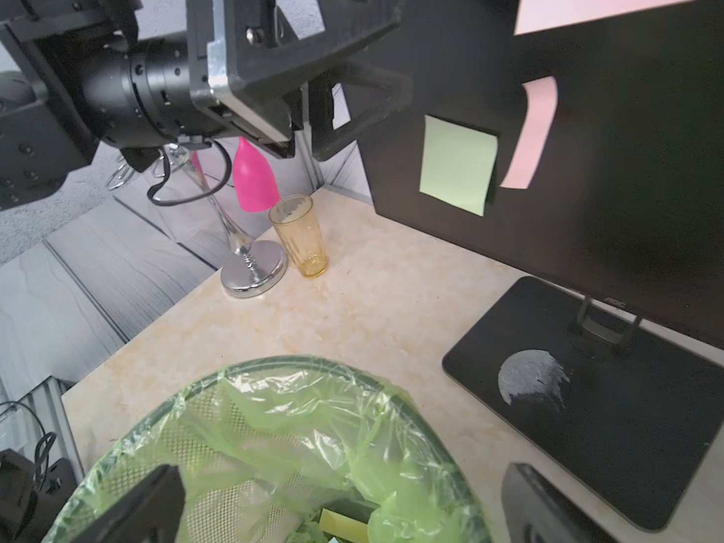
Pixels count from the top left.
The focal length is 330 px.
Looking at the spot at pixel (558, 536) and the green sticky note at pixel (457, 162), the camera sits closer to the spot at pixel (558, 536).
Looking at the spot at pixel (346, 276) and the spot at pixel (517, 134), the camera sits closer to the spot at pixel (517, 134).
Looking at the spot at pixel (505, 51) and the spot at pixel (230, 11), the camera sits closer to the spot at pixel (230, 11).
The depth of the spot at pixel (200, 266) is 740mm.
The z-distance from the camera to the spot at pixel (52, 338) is 597mm.
